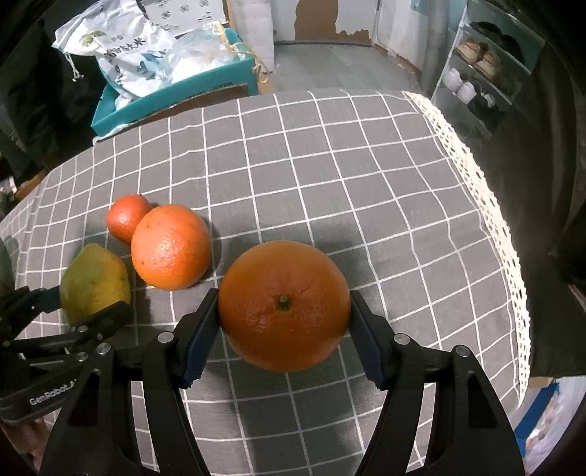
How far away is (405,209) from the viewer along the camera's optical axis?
0.576 feet

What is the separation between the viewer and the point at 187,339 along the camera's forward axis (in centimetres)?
7.2

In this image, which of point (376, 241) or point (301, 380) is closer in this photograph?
point (301, 380)

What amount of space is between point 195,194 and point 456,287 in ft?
0.810

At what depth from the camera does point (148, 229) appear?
0.131m

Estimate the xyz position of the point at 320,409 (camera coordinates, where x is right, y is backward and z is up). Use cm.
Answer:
(2.6, -12.5, -12.3)

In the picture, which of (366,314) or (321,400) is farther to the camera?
(321,400)

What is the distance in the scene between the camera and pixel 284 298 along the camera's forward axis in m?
0.085

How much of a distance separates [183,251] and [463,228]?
0.227 metres

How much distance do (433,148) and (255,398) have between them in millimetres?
284

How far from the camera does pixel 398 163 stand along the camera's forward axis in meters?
0.195

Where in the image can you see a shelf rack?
(486, 69)

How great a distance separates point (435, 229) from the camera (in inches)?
6.44

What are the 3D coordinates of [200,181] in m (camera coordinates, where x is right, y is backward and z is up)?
(-0.079, -0.202, 0.053)

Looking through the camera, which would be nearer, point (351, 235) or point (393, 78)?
point (351, 235)

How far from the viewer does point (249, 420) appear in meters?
0.122

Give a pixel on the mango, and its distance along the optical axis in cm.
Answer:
[93, 281], 11.3 cm

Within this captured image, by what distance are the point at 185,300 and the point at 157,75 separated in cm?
45.5

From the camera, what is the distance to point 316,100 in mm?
210
